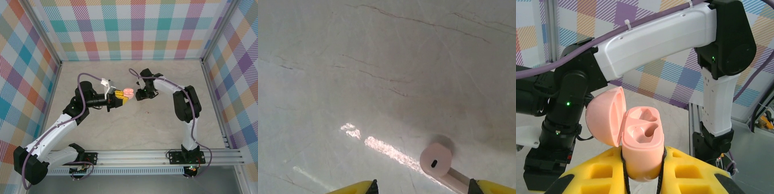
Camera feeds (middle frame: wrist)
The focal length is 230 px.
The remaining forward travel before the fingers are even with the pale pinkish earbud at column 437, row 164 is 0.019m.
